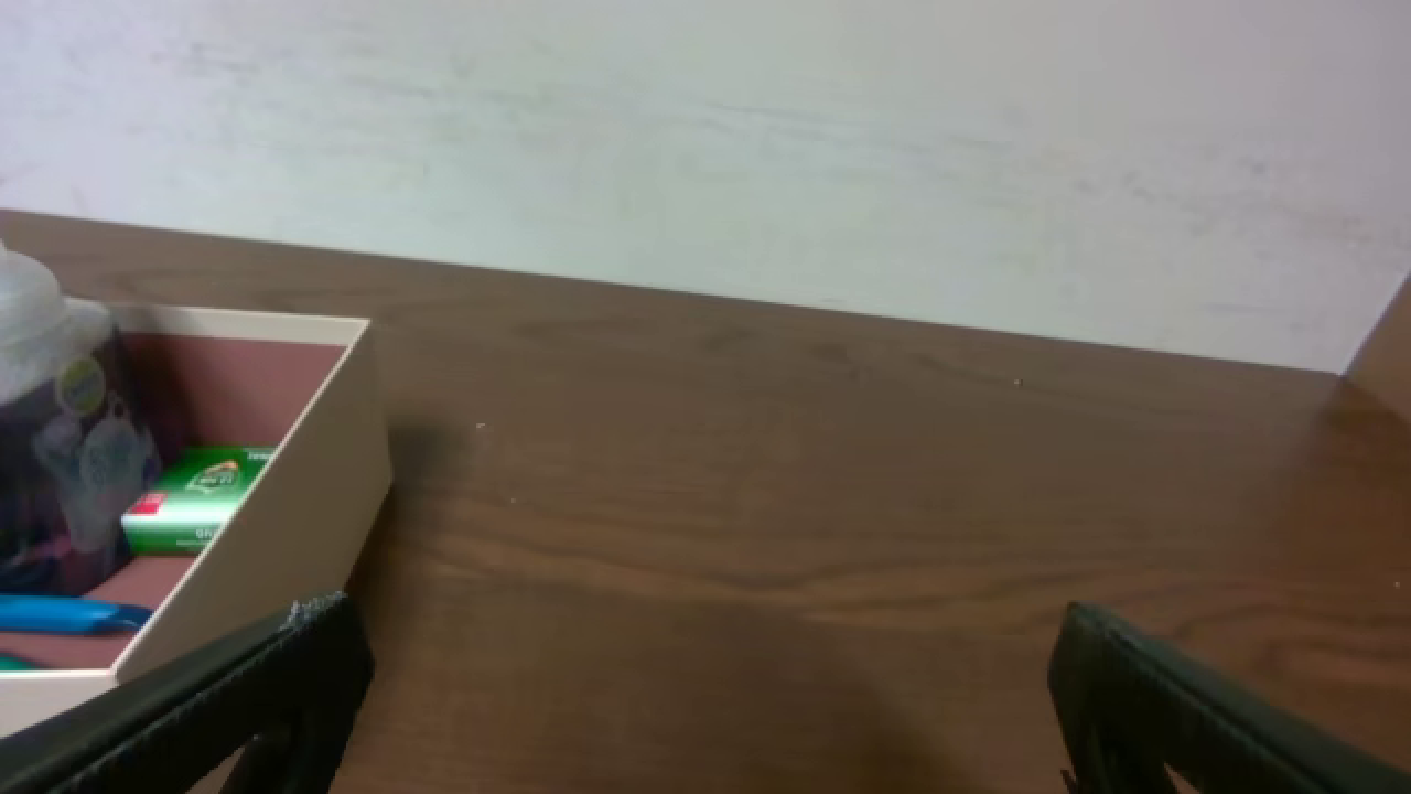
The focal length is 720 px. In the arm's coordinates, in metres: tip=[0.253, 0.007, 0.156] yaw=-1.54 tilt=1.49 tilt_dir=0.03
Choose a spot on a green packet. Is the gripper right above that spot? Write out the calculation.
Green packet: at (199, 497)
Going straight down, the gripper lands: below the image
Error right in the image ≈ -0.207 m
Error up in the image ≈ 0.175 m
Image right, in the arm's axes = (cos(yaw), sin(yaw)) = (cos(-1.54), sin(-1.54)) = (0.031, -1.000)
Image up, in the arm's axes = (-sin(yaw), cos(yaw)) = (1.000, 0.031)
Move = error right · image right + error up · image up = -0.207 · (0.031, -1.000) + 0.175 · (1.000, 0.031) = (0.169, 0.212) m
Goal = tip + move = (0.253, 0.007) + (0.169, 0.212) = (0.422, 0.219) m
Length of the move = √(0.169² + 0.212²) = 0.271 m
Lined up (within 0.02 m)? 0.271 ≥ 0.02, so no
